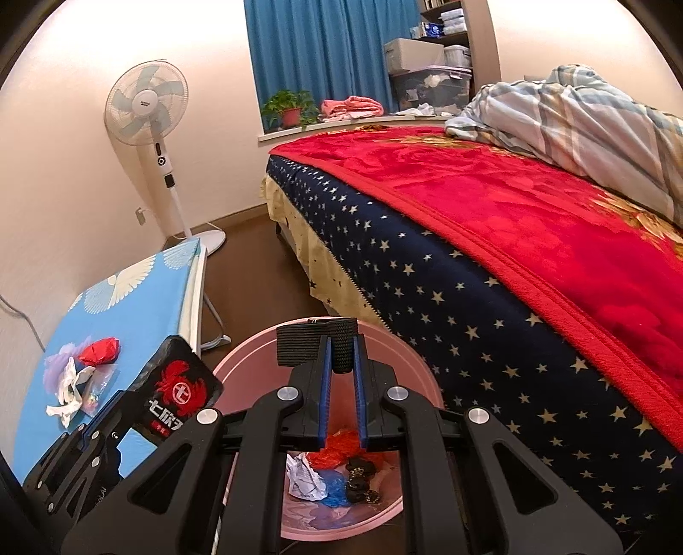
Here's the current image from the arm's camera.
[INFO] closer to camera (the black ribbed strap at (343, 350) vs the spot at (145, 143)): The black ribbed strap at (343, 350).
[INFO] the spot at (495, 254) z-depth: 16 cm.
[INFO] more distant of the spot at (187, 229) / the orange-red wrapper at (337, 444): The spot at (187, 229).
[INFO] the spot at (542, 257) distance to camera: 14 cm.
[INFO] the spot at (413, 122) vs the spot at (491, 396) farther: The spot at (413, 122).
